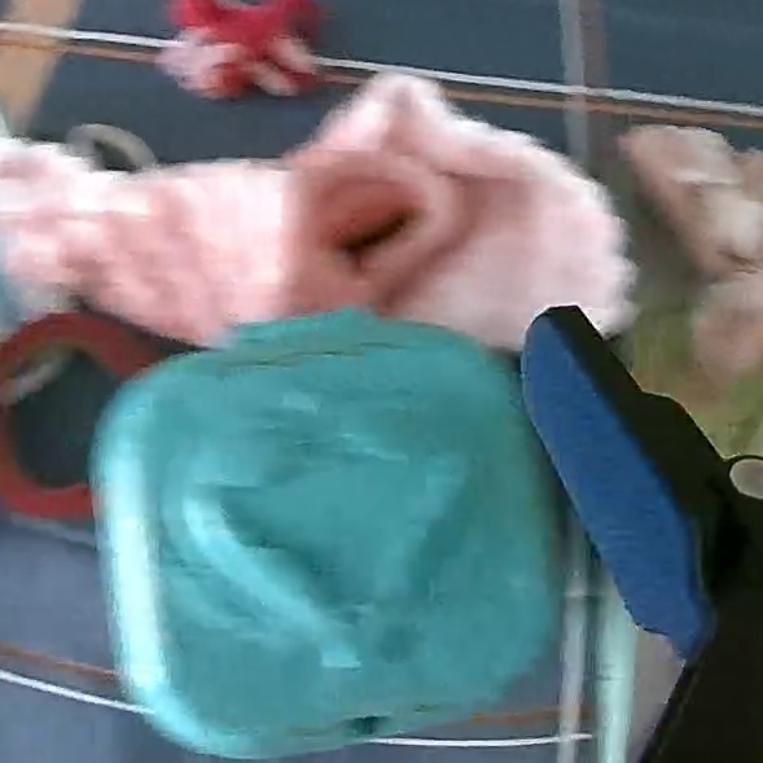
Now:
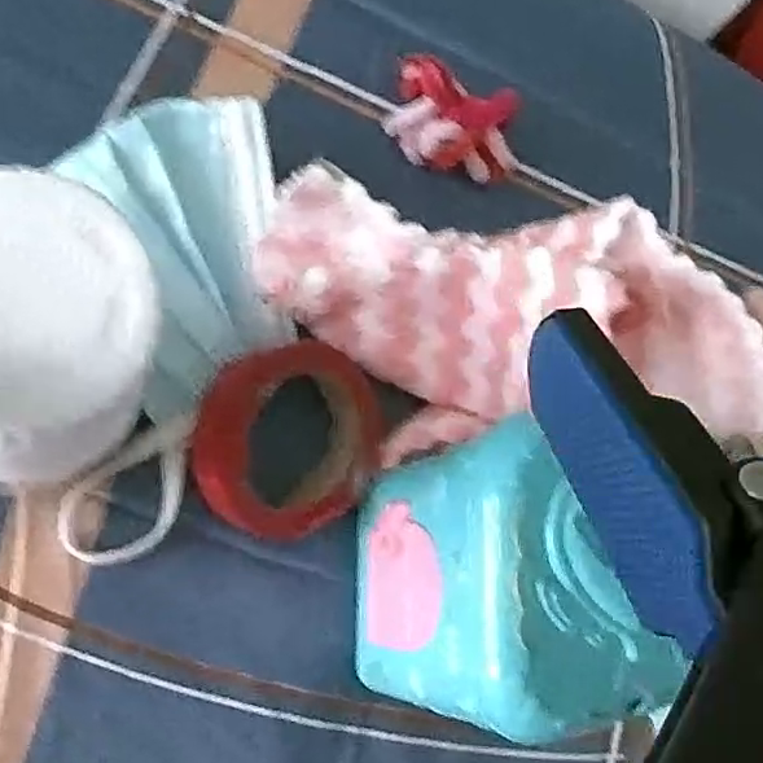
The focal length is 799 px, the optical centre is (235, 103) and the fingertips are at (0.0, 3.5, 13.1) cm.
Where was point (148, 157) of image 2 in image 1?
out of view
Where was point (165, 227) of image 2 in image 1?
out of view
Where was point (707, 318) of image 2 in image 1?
[537, 191]
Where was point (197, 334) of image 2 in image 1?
out of view
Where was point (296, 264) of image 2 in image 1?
[35, 239]
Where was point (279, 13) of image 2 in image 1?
out of view
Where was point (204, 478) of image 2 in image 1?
out of view
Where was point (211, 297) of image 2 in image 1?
out of view
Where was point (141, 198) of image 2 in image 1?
out of view
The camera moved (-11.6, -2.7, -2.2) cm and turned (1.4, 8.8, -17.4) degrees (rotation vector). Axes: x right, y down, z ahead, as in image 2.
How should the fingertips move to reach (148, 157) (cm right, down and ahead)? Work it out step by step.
Same point in image 1: out of view, so can't triangulate
Estimated depth ≈ 23.6 cm
Right of the camera = (x - centre x) · depth / focal length = (148 - 235) · 23.6 / 799 = -2.6 cm
Down from the camera = (y - centre y) · depth / focal length = (157 - 103) · 23.6 / 799 = 1.6 cm
From the fingertips = (right, down, depth) - fingertips = (-2.6, 1.6, 23.6) - (0.0, 3.5, 13.1) = (-2.6, -1.9, 10.5) cm
Between the fingers? no
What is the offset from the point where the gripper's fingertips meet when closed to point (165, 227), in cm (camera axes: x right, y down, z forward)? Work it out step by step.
Same point in image 1: out of view, so can't triangulate
Estimated depth ≈ 22.9 cm
Right of the camera = (x - centre x) · depth / focal length = (165 - 235) · 22.9 / 799 = -2.0 cm
Down from the camera = (y - centre y) · depth / focal length = (227 - 103) · 22.9 / 799 = 3.6 cm
From the fingertips = (right, down, depth) - fingertips = (-2.0, 3.6, 22.9) - (0.0, 3.5, 13.1) = (-2.0, 0.1, 9.8) cm
Between the fingers? no
